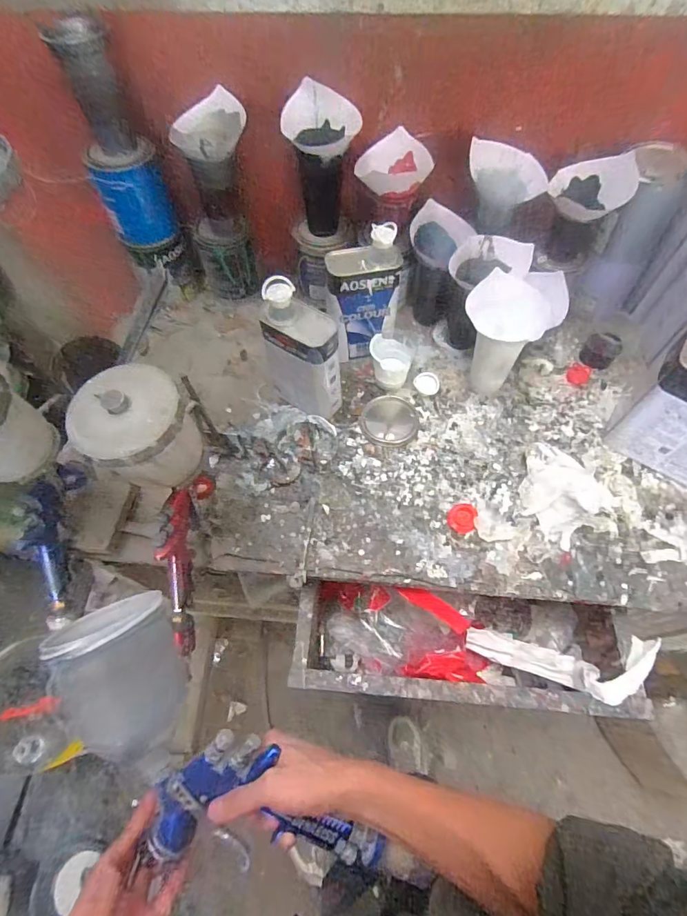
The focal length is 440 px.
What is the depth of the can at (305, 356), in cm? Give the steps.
Edges: (290, 280), (298, 409)
Actual size ≈ 19.7 cm
Size in pixels = √((298 − 290)² + (409 − 280)²) = 129 px
Distance from the camera = focal length × actual size / size in pixels = 440 × 19.7 / 129 = 67.2 cm
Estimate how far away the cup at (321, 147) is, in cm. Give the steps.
Edges: (341, 95), (309, 232)
Actual size ≈ 22.6 cm
Size in pixels = √((341 − 309)² + (232 − 95)²) = 141 px
Distance from the camera = focal length × actual size / size in pixels = 440 × 22.6 / 141 = 70.5 cm
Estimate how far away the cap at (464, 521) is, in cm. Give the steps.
Edges: (462, 502), (462, 536)
Actual size ≈ 4.9 cm
Size in pixels = 536 − 502 = 34 px
Distance from the camera = focal length × actual size / size in pixels = 440 × 4.9 / 34 = 63.4 cm
